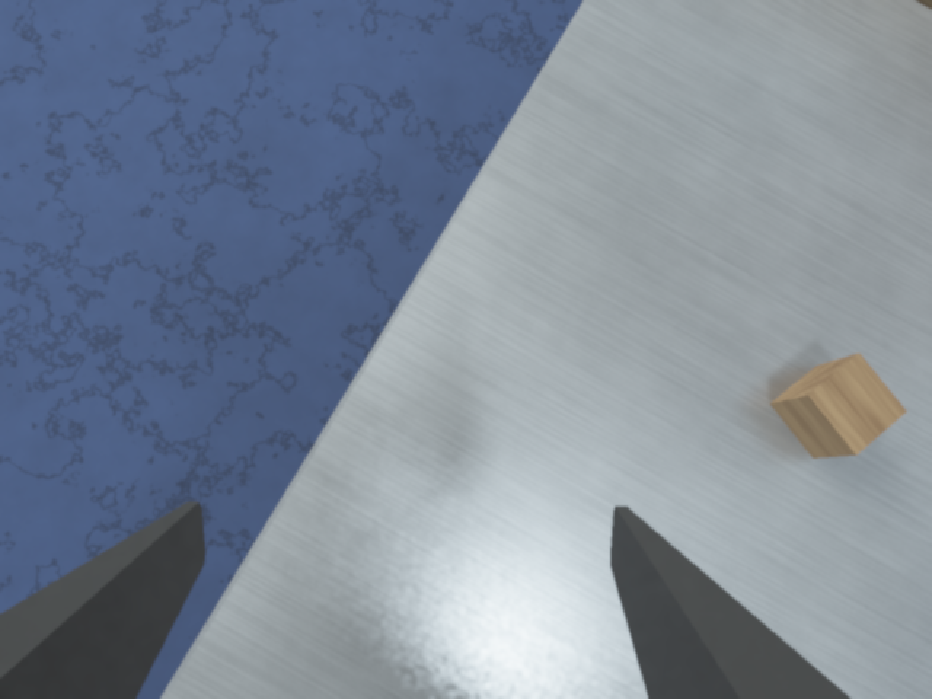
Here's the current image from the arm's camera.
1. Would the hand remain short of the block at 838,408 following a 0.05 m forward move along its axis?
yep
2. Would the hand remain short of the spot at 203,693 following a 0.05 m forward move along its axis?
yep
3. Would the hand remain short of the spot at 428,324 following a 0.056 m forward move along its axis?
yep
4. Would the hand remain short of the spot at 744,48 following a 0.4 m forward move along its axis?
nope
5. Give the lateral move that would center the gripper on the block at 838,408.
About 146 mm to the right, I think.
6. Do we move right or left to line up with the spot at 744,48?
I'd say right.
